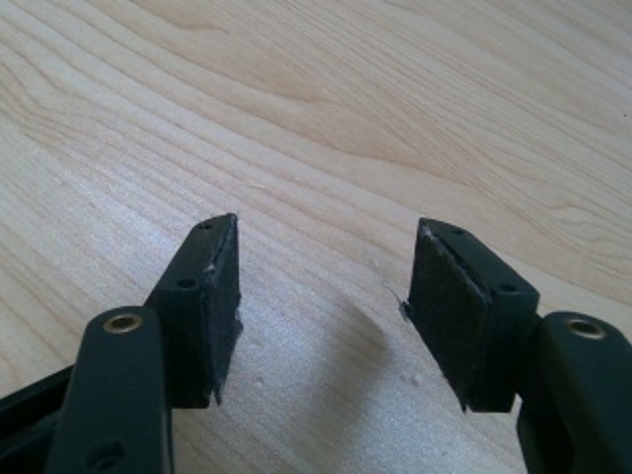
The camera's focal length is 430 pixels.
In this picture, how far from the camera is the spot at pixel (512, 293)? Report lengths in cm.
I'd say 7 centimeters.
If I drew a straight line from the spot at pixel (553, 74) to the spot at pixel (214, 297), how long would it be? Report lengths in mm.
It's about 231 millimeters.
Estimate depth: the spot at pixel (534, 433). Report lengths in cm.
7 centimeters.
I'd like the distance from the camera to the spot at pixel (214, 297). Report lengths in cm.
The camera is 7 centimeters from the spot at pixel (214, 297).
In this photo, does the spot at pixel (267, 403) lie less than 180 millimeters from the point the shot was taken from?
yes
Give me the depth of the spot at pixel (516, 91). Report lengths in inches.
8 inches, roughly.
